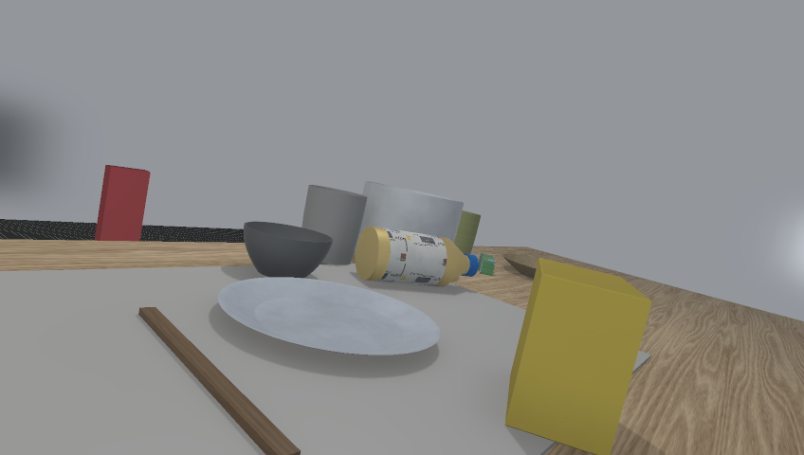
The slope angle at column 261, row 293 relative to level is 21 degrees.
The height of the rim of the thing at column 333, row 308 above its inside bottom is 10 millimeters.
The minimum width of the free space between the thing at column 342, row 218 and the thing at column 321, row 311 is 141 millimeters.
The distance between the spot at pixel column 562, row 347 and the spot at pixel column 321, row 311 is 212 millimeters.
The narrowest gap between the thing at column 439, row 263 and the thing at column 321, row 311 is 69 millimeters.
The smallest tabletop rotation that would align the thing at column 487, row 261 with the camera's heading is 5 degrees.
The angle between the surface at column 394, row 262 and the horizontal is 89 degrees.
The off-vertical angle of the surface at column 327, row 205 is 1 degree.
